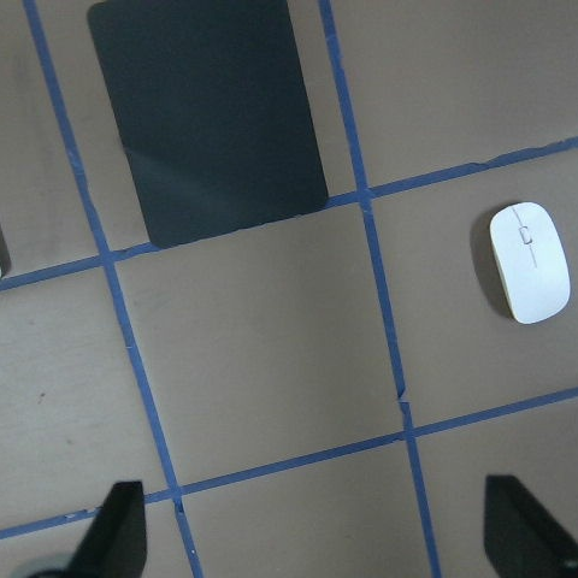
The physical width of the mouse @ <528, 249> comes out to 6 cm.
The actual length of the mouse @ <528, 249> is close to 11 cm.
